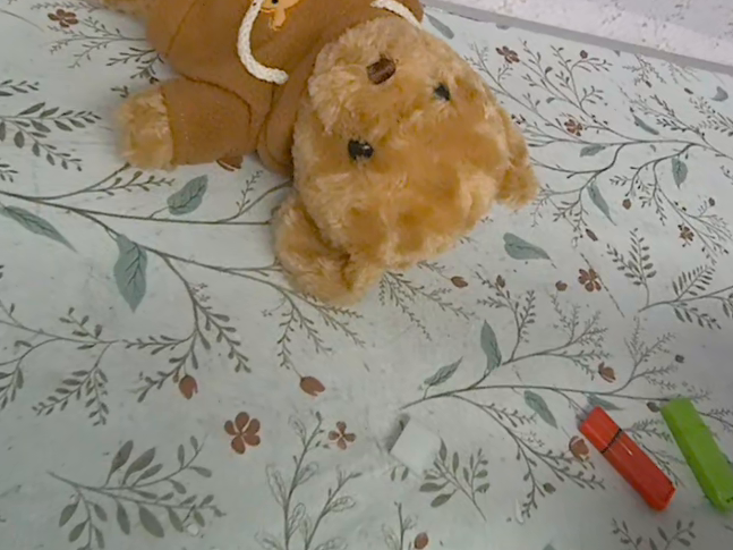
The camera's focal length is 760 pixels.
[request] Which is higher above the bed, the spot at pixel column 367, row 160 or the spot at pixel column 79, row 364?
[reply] the spot at pixel column 367, row 160
